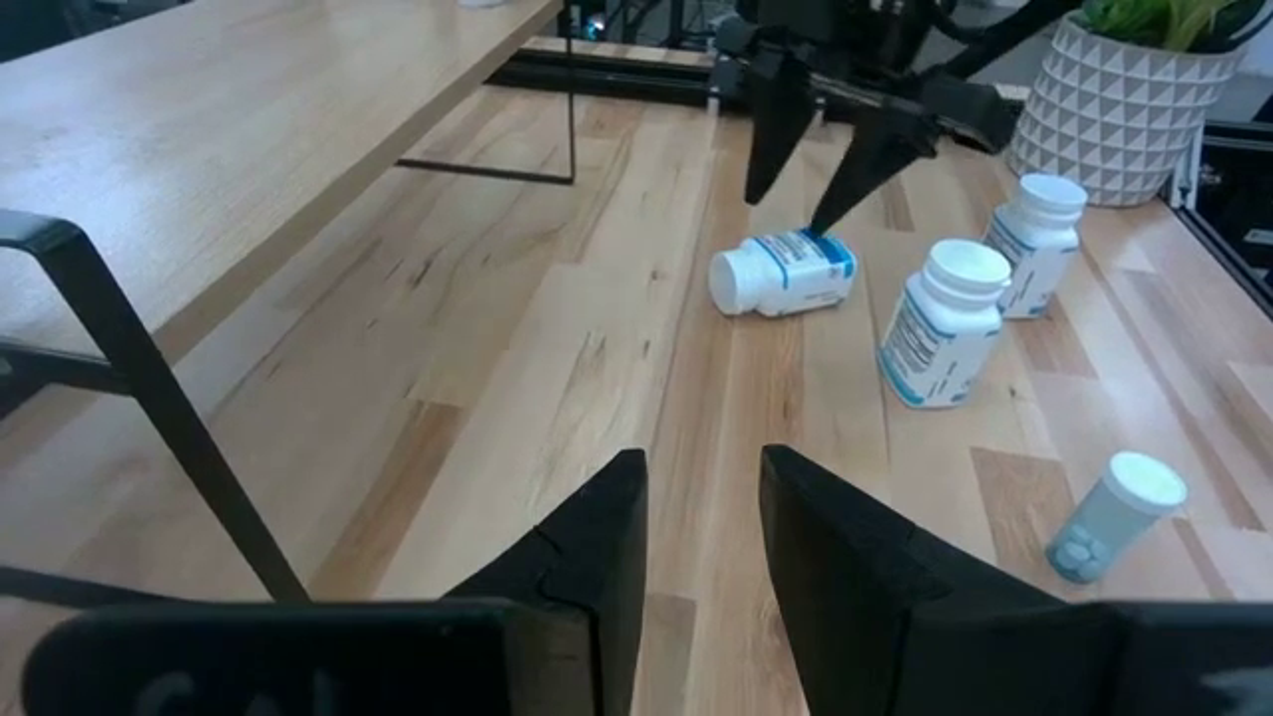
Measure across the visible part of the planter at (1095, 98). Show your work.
Physical size ≈ 12.9 cm
Edges: (1040, 75), (1192, 139)
Size in pixels = sqrt((1192 - 1040)^2 + (139 - 75)^2) = 165 px
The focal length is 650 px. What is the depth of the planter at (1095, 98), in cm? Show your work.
Depth = focal length * physical size / size in pixels = 650 * 12.9 / 165 = 50.8 cm
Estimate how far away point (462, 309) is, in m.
0.41
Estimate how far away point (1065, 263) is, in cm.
40.1
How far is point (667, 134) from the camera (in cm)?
63.8
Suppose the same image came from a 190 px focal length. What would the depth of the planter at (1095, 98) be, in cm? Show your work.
Depth = focal length * physical size / size in pixels = 190 * 12.9 / 165 = 14.9 cm
